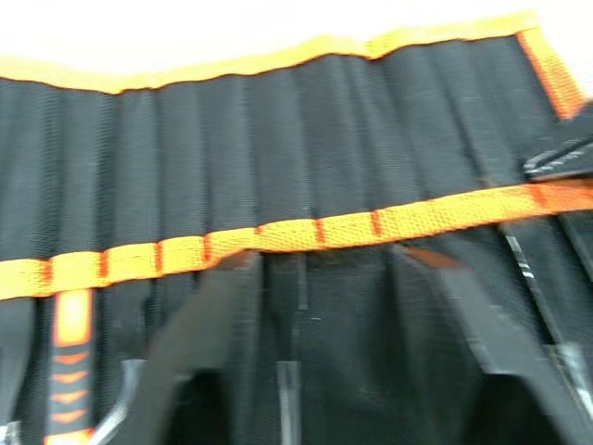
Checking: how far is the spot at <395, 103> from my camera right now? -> 118 millimetres
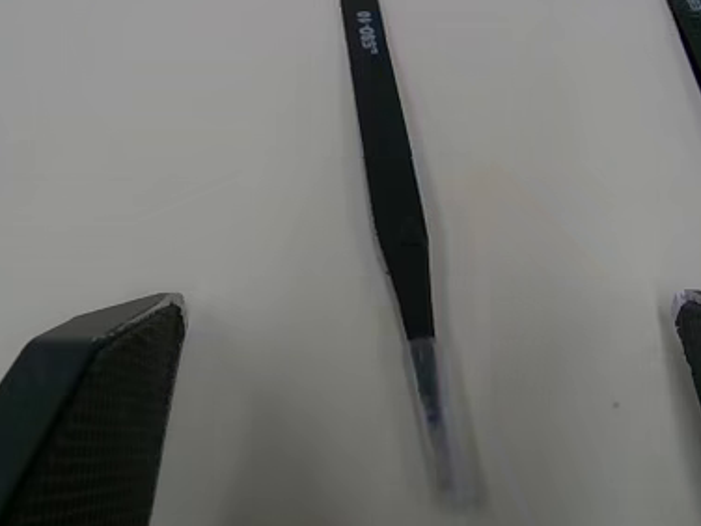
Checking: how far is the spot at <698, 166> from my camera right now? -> 121 millimetres
